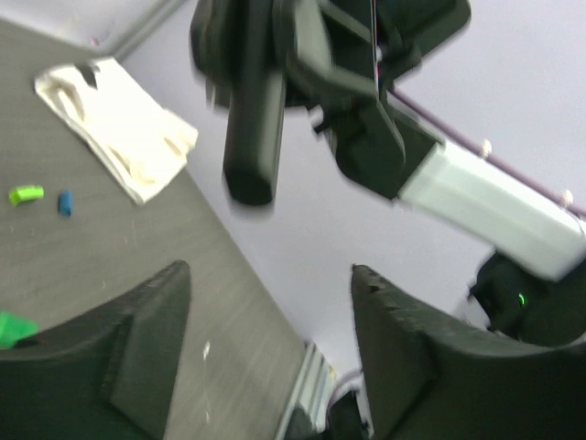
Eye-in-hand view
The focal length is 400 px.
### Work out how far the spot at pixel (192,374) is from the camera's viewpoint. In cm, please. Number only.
47.6

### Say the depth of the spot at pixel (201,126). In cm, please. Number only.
80.9

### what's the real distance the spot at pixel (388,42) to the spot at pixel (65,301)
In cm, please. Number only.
36.5

